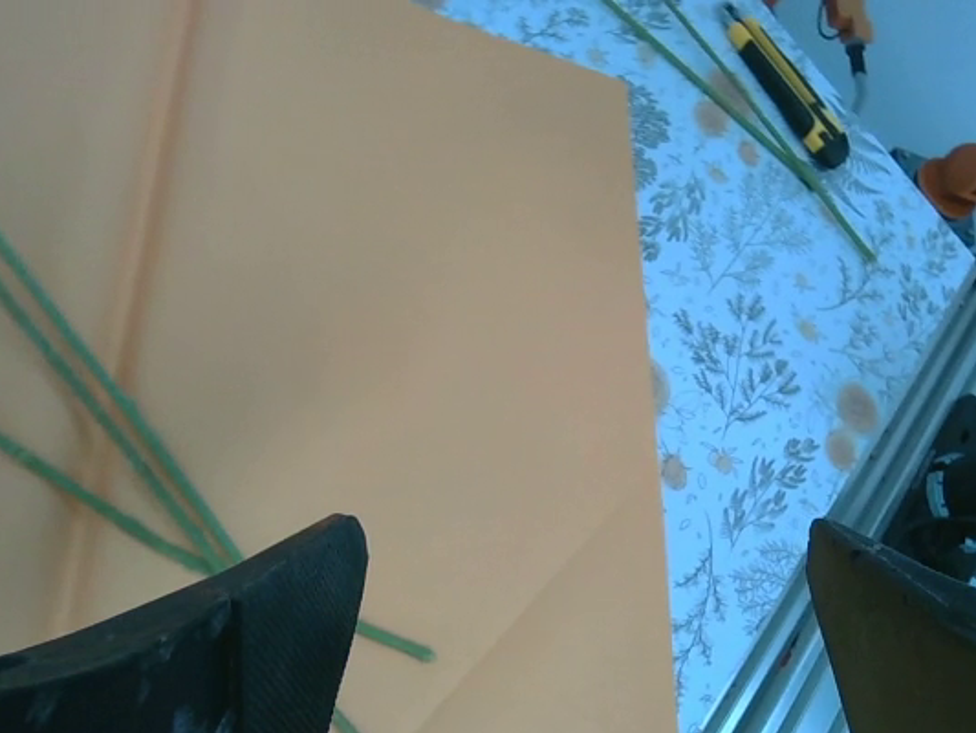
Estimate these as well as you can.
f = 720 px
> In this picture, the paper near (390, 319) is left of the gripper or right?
Left, judging by the image.
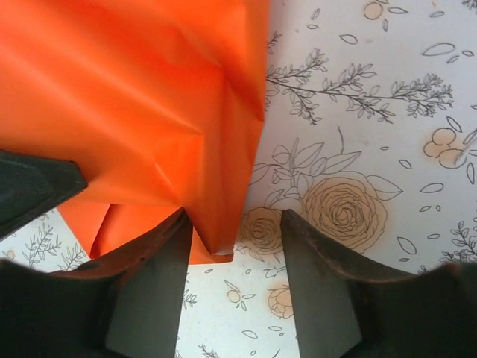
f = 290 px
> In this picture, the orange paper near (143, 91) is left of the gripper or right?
Left, judging by the image.
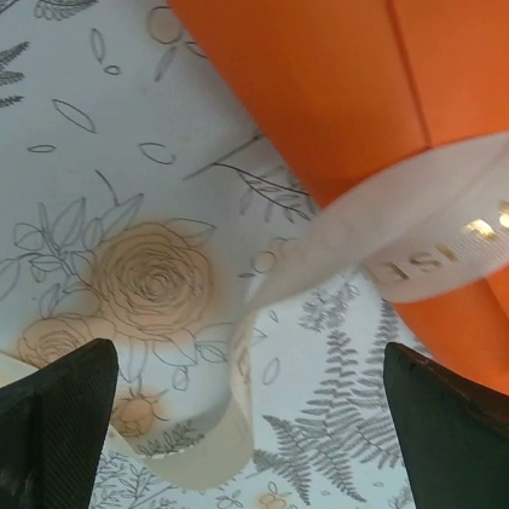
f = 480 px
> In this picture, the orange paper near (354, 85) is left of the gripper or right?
Right, judging by the image.
